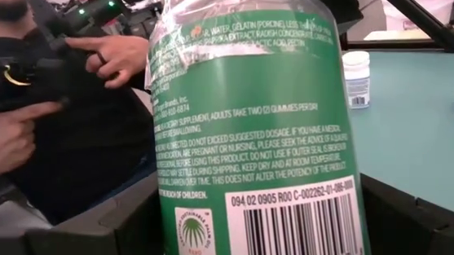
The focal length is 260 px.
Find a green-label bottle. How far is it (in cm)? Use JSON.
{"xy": [259, 136], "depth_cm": 6.4}
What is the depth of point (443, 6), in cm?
169.5
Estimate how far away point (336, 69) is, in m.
0.076
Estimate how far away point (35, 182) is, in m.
0.526
